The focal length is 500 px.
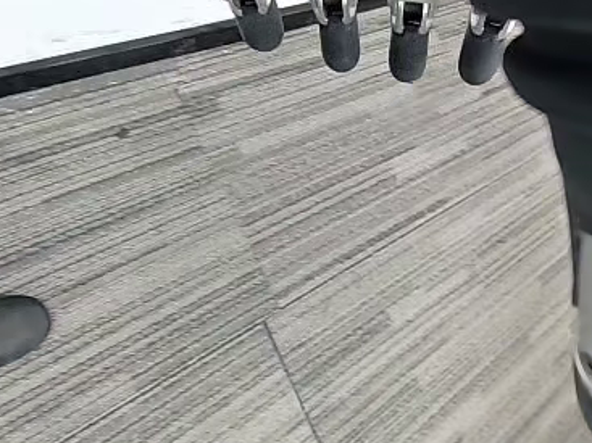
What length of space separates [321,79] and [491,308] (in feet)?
1.517

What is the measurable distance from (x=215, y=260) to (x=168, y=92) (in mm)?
208

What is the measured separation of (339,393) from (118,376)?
0.274 m

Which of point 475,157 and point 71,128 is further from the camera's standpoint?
point 475,157

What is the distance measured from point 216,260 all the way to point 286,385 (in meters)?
0.183

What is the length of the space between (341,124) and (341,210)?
0.406 ft

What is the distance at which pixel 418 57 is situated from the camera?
178mm

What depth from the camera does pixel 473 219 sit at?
2.659 feet

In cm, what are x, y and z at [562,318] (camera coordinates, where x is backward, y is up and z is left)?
(-89.2, -18.0, -49.0)

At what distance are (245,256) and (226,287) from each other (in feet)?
0.141

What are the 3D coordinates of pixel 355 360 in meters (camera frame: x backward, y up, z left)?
(-0.706, -0.190, -0.083)

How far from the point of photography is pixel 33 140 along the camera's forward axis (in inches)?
22.56

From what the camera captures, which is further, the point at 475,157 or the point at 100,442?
the point at 475,157

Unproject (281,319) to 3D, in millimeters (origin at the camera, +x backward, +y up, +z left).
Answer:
(-665, -124, 17)

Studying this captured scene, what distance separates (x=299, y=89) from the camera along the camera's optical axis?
696 mm

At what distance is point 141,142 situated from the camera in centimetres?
61.3

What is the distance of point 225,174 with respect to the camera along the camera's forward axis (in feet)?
2.125

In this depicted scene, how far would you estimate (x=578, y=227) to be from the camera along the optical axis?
0.064 meters

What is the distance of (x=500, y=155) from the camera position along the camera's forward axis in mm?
848

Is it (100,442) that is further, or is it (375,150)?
(375,150)

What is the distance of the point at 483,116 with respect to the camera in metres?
0.835
